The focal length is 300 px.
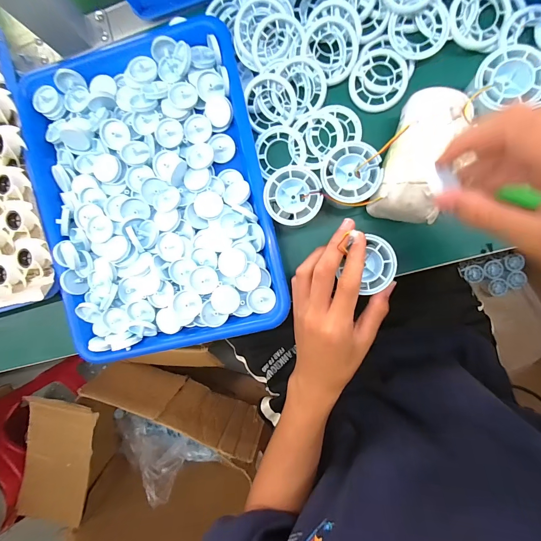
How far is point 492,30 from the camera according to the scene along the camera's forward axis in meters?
0.289

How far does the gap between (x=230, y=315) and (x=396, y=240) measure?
0.660ft

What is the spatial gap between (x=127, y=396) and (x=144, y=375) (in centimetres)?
8.2

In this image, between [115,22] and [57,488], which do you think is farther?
[57,488]

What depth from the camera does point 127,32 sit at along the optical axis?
0.356 meters

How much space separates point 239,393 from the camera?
2.871 feet

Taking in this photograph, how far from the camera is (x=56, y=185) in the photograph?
34.4cm

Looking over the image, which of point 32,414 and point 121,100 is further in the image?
point 32,414

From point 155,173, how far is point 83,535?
109.3 centimetres

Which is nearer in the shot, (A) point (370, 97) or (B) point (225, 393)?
(A) point (370, 97)

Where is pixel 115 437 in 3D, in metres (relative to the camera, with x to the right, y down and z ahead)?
(-0.497, 0.537, 0.962)

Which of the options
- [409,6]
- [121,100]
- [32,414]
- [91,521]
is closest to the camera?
[409,6]

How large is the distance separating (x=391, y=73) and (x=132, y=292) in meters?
0.359

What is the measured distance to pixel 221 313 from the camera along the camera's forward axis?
1.063 ft

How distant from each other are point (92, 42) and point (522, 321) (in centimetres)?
119.9

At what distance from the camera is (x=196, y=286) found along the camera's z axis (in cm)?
32.1

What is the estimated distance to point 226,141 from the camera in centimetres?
33.4

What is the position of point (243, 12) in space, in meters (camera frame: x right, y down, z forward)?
(-0.027, -0.257, 0.298)

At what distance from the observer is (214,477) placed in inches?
43.99

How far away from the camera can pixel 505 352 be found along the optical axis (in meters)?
0.958

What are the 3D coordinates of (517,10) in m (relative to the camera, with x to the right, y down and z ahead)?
(0.239, -0.251, 0.289)

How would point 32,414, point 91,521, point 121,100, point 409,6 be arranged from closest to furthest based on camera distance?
point 409,6 → point 121,100 → point 32,414 → point 91,521

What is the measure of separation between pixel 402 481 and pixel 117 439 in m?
0.995
